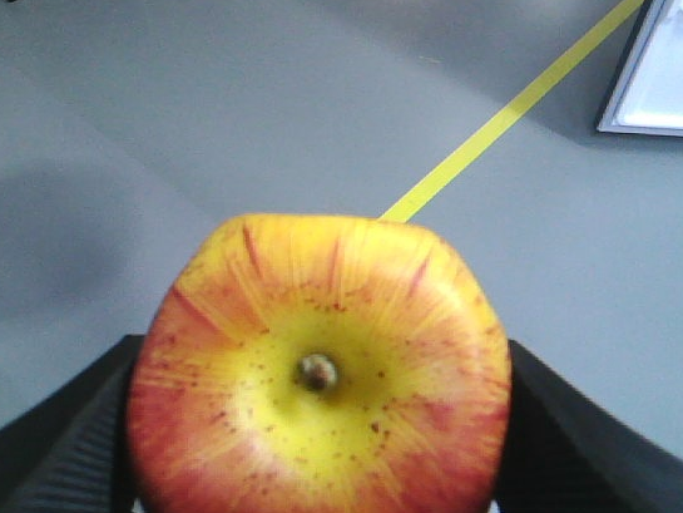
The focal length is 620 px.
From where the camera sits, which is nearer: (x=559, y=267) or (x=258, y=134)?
(x=559, y=267)

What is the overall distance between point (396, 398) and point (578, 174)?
155.9 centimetres

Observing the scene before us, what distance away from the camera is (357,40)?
1.875 meters

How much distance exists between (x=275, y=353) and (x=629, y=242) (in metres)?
1.464

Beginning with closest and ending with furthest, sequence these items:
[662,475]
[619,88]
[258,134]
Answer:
[662,475] → [619,88] → [258,134]

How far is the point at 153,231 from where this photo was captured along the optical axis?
1.451 metres

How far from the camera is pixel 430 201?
149.2 centimetres

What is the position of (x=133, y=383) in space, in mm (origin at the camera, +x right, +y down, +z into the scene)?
(-34, 21, 102)

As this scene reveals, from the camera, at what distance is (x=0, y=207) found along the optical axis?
1501 millimetres

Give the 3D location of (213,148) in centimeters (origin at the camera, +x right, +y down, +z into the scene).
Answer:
(-33.8, -28.5, 161.1)

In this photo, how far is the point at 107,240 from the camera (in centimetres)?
143.8

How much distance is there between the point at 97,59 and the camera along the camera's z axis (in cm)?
184.4

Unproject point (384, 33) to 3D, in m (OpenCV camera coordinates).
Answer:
(0.132, -0.694, 1.893)

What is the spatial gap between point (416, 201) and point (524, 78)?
567 millimetres

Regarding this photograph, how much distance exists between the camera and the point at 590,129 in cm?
162.5

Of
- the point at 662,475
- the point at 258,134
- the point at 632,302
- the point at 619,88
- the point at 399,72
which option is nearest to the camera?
the point at 662,475

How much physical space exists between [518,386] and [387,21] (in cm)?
197.8

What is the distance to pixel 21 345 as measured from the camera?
128.0 centimetres

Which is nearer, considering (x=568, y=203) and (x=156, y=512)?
(x=156, y=512)

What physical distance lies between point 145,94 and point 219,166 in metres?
0.382

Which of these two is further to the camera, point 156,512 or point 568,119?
point 568,119

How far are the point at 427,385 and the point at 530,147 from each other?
159.1cm

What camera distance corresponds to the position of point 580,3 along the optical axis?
77.41 inches
